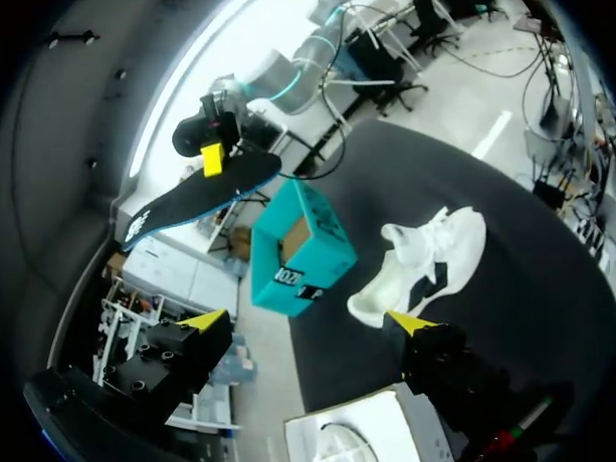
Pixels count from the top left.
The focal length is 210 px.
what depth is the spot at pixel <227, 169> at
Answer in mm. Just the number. 226
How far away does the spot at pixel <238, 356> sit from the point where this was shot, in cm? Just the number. 201.1
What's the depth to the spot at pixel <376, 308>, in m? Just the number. 0.338
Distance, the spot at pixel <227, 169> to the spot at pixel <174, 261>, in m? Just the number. 3.254
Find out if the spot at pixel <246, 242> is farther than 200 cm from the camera yes
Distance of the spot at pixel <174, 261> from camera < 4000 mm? yes
